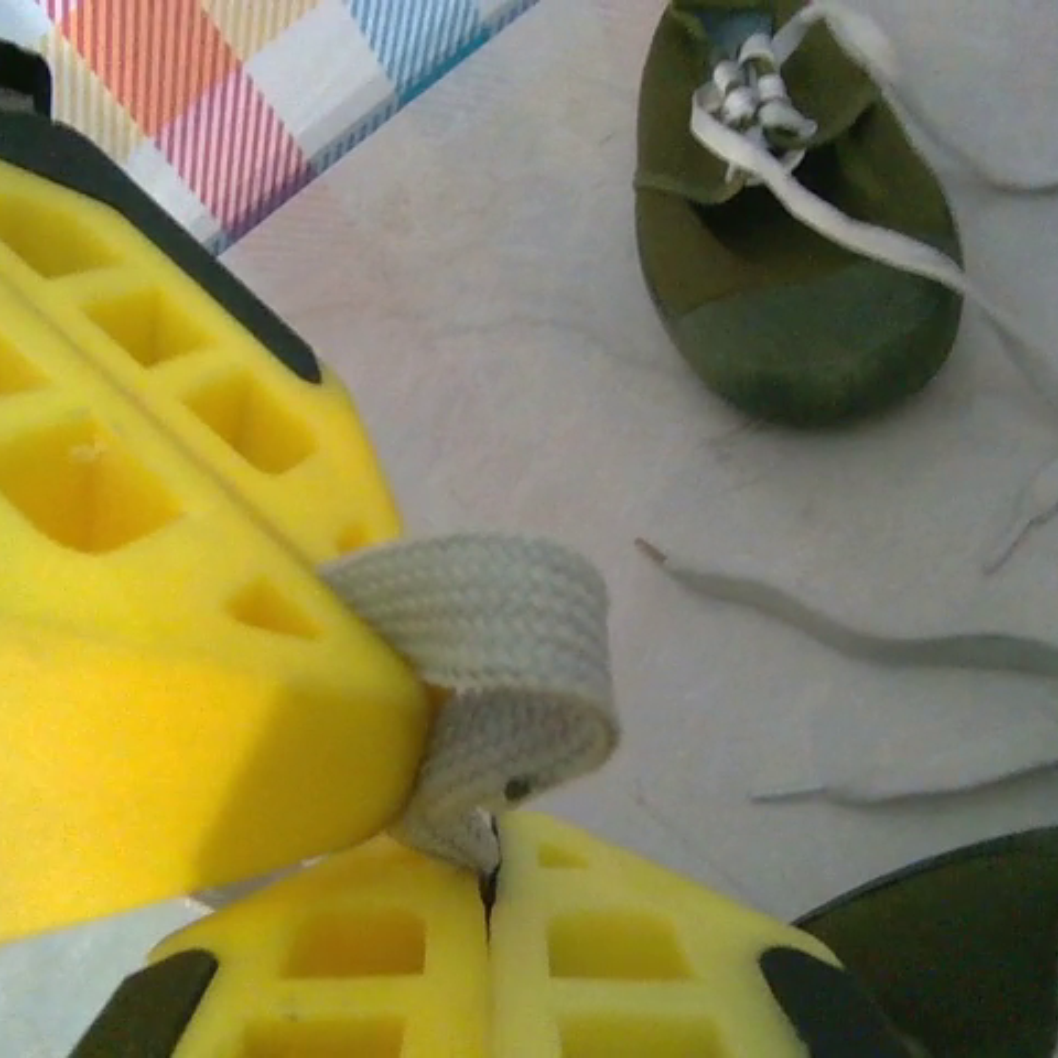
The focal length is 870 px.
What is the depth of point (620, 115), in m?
0.47
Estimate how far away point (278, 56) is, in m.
0.63
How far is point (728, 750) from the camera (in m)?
0.24
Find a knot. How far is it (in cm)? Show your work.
Location: (743, 93)
Opposite edges: (720, 62), (817, 132)
Apparent size = sqrt((817 - 720)^2 + (132 - 62)^2) = 120 px
Physical size ≈ 4.3 cm
Depth = focal length * physical size / apparent size = 870 * 4.3 / 120 = 31.2 cm
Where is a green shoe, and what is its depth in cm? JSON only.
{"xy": [807, 331], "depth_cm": 26.7}
